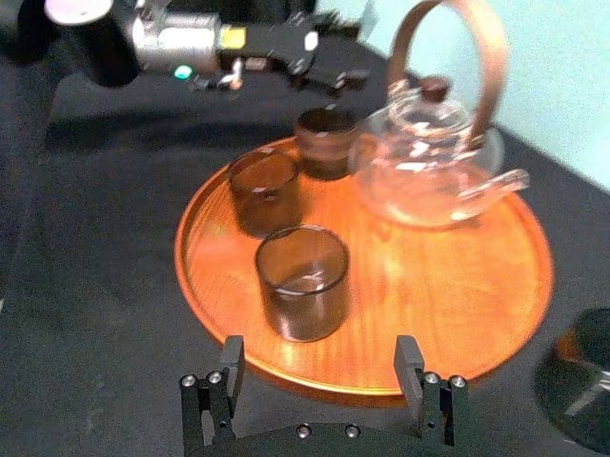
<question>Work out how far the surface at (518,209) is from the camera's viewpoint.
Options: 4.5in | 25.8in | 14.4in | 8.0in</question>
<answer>14.4in</answer>
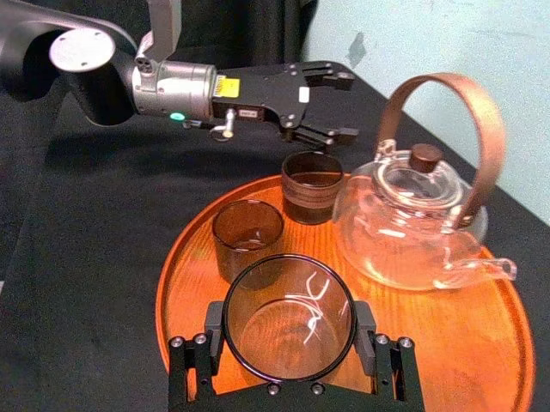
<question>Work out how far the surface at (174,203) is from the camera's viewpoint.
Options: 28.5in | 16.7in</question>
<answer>16.7in</answer>
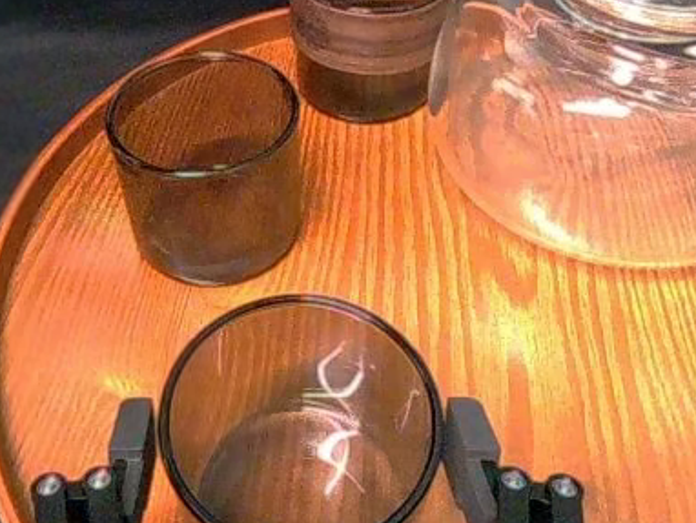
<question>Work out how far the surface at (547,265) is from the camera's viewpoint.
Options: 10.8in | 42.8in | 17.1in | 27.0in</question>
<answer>10.8in</answer>
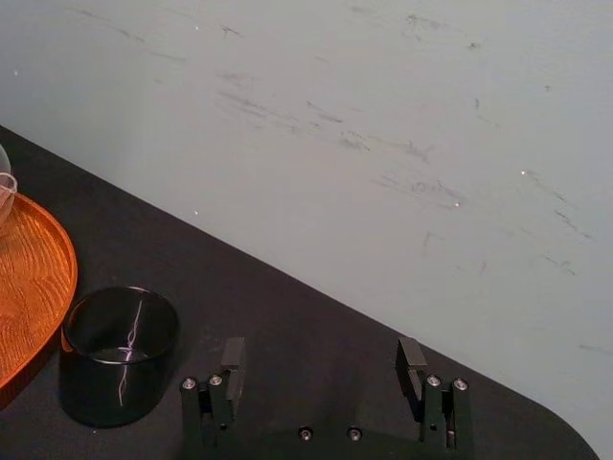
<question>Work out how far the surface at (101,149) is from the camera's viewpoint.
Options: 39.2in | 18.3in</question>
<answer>18.3in</answer>
